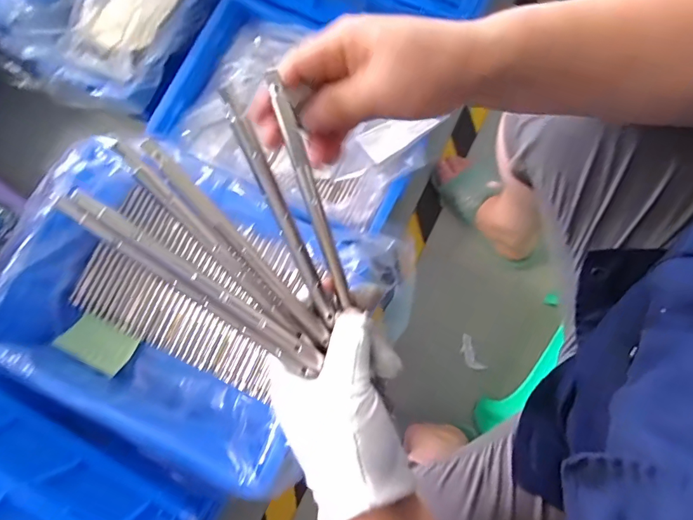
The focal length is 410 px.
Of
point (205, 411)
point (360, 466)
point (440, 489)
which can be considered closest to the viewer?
point (360, 466)

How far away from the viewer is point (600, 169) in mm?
350

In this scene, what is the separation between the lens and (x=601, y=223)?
0.353 metres

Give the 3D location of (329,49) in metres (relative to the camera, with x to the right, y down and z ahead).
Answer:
(-0.009, -0.117, 0.228)

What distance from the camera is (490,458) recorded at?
14.04 inches

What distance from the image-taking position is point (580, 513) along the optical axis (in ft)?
0.687

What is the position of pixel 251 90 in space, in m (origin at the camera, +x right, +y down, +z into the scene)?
(-0.158, -0.282, 0.682)

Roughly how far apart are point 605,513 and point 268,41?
734 millimetres

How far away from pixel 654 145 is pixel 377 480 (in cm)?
30.8

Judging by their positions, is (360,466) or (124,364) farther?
(124,364)

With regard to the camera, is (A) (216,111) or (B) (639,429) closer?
(B) (639,429)

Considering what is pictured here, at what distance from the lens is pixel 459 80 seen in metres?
0.233

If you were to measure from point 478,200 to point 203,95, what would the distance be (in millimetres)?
494

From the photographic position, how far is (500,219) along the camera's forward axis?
2.069ft

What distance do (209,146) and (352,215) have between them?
0.272 m

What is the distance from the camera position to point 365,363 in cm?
21.9

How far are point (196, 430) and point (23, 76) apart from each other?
0.679 meters

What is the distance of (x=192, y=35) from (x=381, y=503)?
0.742 m

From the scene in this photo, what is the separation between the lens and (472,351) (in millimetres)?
683

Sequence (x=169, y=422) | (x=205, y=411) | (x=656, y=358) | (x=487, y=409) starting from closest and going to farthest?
(x=656, y=358), (x=169, y=422), (x=205, y=411), (x=487, y=409)

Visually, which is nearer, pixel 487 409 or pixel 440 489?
pixel 440 489

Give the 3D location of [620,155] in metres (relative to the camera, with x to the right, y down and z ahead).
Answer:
(0.218, -0.083, 0.326)

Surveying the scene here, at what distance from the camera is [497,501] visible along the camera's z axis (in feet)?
1.038
